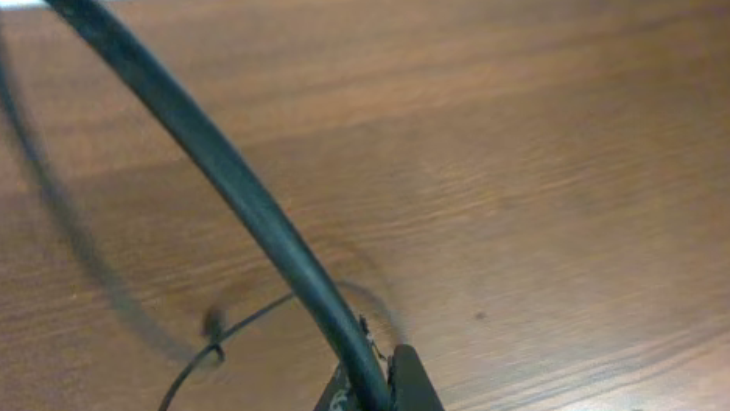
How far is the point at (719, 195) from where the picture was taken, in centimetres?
approximately 47.2 centimetres

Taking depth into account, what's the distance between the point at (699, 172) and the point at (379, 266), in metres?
approximately 0.336 metres

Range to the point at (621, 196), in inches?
approximately 17.8 inches

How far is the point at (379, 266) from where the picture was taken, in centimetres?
approximately 39.6 centimetres

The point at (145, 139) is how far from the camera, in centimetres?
approximately 39.1 centimetres

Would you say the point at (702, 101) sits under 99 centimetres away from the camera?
yes

